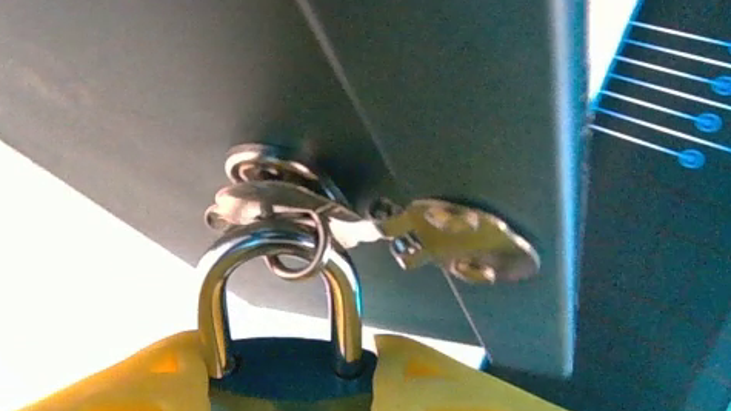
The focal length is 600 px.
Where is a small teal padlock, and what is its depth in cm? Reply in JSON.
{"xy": [290, 397], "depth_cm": 7.1}
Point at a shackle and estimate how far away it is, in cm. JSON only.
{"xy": [273, 236], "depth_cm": 7.7}
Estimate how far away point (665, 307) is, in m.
0.57
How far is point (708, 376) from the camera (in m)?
0.55
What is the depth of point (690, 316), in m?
0.56
